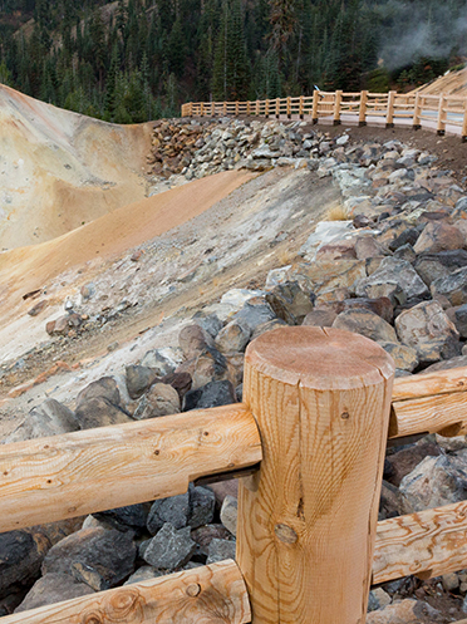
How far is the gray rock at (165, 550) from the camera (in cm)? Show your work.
Edges: (143, 547), (195, 547)
True size ≈ 29.8 cm
Apparent size = 195 − 143 = 52 px
Focal length ≈ 630 px
Depth = focal length × true size ÷ apparent size = 630 × 29.8 ÷ 52 = 361.0 cm
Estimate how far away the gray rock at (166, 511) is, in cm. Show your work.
Edges: (148, 514), (189, 514)
True size ≈ 24.2 cm
Apparent size = 189 − 148 = 41 px
Depth = focal length × true size ÷ apparent size = 630 × 24.2 ÷ 41 = 371.9 cm
